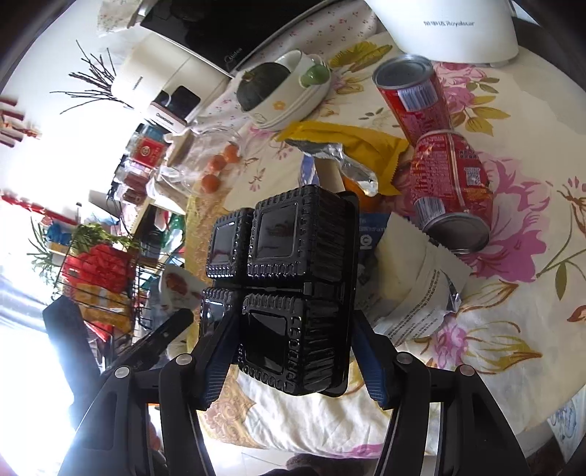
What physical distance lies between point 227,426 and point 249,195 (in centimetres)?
34.5

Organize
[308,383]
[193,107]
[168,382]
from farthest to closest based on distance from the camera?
[193,107] → [308,383] → [168,382]

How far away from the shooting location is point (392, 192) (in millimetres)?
148

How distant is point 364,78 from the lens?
0.810ft

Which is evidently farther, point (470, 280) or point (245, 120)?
point (245, 120)

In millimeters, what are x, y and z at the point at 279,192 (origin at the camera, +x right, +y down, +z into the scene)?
(-20, -87, 294)

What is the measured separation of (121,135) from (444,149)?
1019 millimetres

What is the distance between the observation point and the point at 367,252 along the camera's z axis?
10.5 cm

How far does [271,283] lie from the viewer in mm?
103

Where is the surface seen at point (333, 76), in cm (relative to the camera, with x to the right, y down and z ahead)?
(6.8, -31.8, 29.7)

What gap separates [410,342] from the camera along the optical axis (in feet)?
0.466

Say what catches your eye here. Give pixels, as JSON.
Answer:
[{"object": "floral tablecloth", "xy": [512, 329]}]

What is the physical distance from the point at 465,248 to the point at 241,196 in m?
0.325

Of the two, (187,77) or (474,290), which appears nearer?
(474,290)

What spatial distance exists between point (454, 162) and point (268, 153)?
0.296 m

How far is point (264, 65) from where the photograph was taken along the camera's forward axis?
0.844 ft

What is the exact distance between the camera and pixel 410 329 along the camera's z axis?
114mm

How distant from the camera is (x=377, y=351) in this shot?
0.250ft
